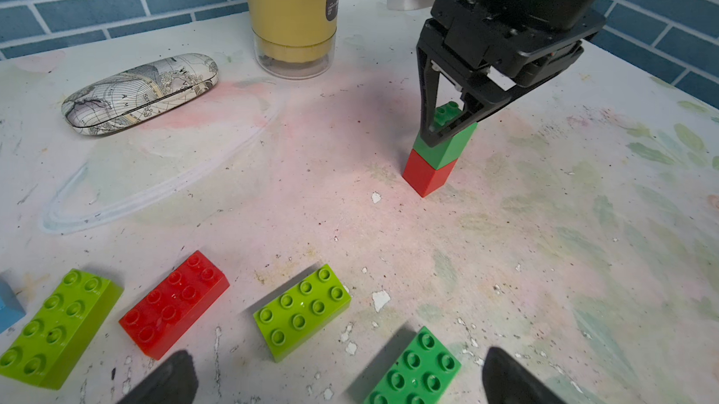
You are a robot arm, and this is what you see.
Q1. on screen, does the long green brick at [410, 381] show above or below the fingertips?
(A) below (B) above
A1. (A) below

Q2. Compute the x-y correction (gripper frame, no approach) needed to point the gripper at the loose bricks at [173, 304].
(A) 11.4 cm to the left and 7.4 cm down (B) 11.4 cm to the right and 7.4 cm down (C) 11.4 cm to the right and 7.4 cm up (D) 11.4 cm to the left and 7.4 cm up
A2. (A) 11.4 cm to the left and 7.4 cm down

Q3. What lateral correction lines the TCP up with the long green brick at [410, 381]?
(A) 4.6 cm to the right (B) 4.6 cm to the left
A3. (A) 4.6 cm to the right

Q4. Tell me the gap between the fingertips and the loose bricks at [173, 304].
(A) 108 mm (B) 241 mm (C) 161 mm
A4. (C) 161 mm

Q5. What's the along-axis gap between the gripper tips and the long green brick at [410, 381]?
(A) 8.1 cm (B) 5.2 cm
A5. (B) 5.2 cm

